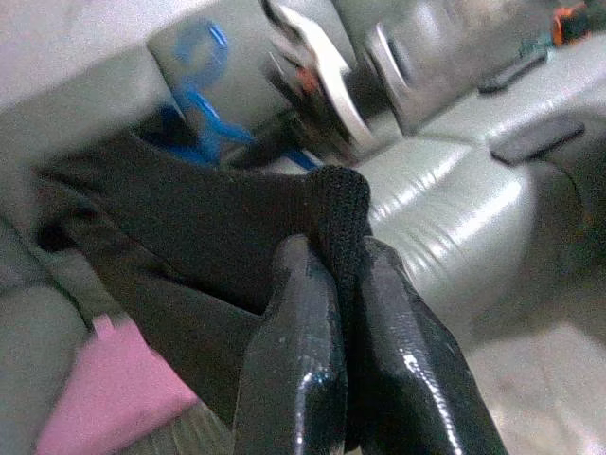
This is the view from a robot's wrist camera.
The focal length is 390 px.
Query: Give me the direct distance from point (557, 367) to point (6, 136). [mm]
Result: The distance from point (557, 367) to point (6, 136) is 1332 mm.
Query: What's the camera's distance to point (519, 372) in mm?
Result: The photo places point (519, 372) at a depth of 859 mm.
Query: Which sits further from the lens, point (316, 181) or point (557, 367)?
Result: Of the two, point (557, 367) and point (316, 181), the farther is point (557, 367).
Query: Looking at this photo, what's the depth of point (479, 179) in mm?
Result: The z-distance from the camera to point (479, 179) is 792 mm.
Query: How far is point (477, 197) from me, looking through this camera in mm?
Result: Point (477, 197) has a depth from the camera of 760 mm.
